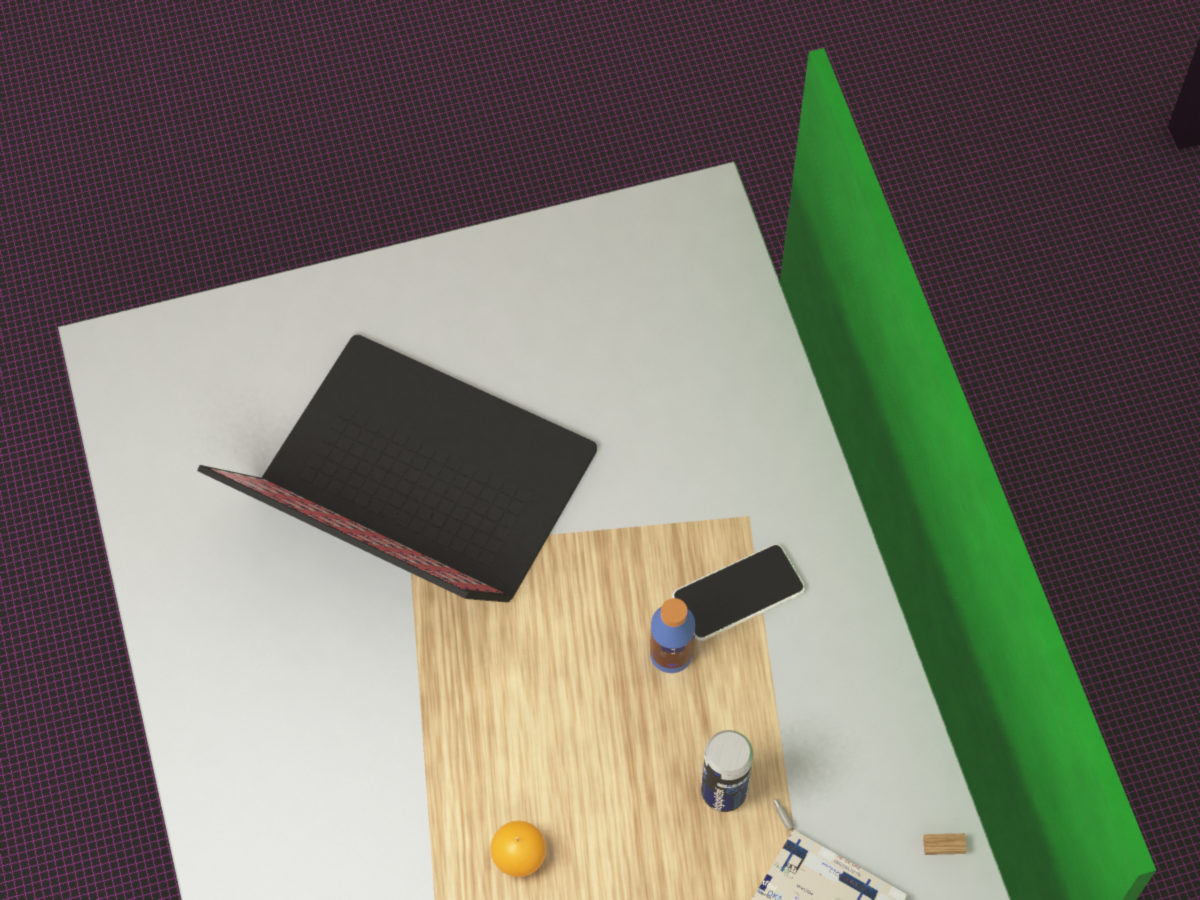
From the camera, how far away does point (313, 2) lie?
164.09 inches

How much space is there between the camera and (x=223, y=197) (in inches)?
157.07

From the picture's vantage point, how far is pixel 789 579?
2.90m

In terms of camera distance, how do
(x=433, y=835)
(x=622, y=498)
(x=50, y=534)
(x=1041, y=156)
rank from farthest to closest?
(x=1041, y=156)
(x=50, y=534)
(x=622, y=498)
(x=433, y=835)

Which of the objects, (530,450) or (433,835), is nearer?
(433,835)

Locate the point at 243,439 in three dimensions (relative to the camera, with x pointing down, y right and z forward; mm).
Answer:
(-13, -440, 3001)

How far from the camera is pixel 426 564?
2.79m

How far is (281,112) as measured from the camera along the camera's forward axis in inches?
160.05

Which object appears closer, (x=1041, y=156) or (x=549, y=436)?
(x=549, y=436)

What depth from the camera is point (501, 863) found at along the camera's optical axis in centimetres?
271.2

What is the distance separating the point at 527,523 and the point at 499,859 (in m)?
0.43

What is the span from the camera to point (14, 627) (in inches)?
143.52

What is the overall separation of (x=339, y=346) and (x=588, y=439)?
0.34 metres

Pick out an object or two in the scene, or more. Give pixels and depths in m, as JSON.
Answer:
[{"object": "plug", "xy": [783, 815], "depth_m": 2.771}, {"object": "block", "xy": [944, 844], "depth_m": 2.754}]

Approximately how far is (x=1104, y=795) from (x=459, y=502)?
2.779ft

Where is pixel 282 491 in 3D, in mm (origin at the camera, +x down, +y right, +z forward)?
(49, -378, 2897)

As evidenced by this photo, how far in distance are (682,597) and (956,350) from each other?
3.678ft

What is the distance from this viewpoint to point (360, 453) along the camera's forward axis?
2977 millimetres
